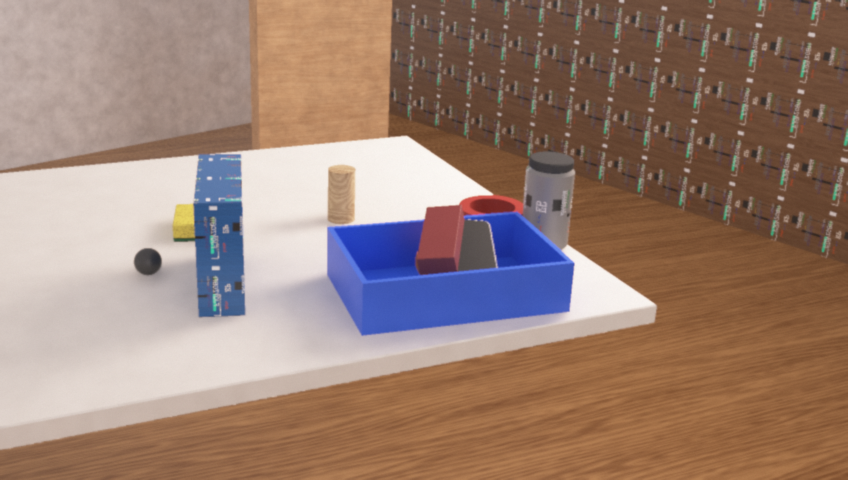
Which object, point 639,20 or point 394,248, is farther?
point 639,20

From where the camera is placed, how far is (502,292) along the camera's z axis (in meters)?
1.354

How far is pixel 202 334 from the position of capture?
50.99 inches

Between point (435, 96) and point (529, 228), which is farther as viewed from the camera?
point (435, 96)

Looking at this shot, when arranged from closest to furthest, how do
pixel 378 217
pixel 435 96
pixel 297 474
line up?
pixel 378 217
pixel 297 474
pixel 435 96

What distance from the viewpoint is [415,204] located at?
5.816 ft

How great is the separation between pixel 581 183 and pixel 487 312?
3.584 metres

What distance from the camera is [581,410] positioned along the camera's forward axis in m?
2.947

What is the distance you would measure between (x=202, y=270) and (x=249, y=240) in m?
0.280

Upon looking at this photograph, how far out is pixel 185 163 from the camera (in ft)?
6.326

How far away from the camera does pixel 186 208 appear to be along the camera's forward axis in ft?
5.337

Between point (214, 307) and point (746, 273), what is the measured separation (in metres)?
3.019

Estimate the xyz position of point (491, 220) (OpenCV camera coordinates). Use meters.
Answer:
(0.103, -0.030, 1.530)

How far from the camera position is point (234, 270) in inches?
52.00

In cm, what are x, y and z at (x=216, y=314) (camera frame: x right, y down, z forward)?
(-27.7, 9.9, 134.1)

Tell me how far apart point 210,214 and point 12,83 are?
3.744 m

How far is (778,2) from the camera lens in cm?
401.1
